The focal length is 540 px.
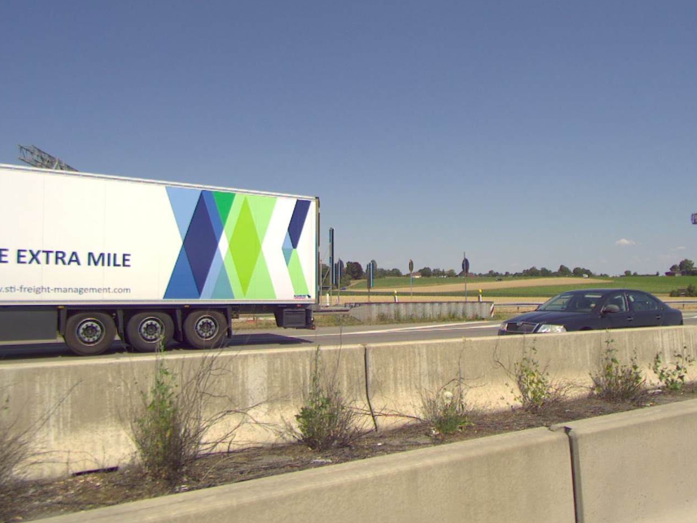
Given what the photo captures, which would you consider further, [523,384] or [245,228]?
[245,228]

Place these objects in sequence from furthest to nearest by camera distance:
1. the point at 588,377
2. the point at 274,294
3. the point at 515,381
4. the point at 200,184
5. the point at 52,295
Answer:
the point at 274,294, the point at 200,184, the point at 52,295, the point at 588,377, the point at 515,381

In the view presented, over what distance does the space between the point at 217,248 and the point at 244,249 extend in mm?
704

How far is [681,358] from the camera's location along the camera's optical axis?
7853 mm

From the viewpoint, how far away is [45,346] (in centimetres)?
1361

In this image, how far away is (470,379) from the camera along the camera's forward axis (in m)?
5.91

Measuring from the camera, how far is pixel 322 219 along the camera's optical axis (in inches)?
604

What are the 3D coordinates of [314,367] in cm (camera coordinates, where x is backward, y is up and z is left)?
(-486, -92, 31)

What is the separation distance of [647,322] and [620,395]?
181 centimetres

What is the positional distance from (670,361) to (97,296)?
11.4m

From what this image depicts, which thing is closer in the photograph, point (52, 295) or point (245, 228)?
point (52, 295)

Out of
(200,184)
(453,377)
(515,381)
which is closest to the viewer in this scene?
(453,377)

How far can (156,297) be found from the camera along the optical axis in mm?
13042

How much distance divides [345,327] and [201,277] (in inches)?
281

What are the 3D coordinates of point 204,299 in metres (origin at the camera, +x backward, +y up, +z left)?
(-13.55, -0.92, 3.59)

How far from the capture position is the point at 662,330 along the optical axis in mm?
7828

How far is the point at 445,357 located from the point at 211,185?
9631 mm

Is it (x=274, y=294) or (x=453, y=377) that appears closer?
(x=453, y=377)

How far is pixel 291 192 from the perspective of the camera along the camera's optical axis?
1489cm

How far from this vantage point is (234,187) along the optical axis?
1414 centimetres

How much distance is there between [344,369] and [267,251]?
959 cm

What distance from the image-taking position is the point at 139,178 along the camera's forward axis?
13.0 meters

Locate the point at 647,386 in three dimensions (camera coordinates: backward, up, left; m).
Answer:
(-7.01, -1.59, -3.97)
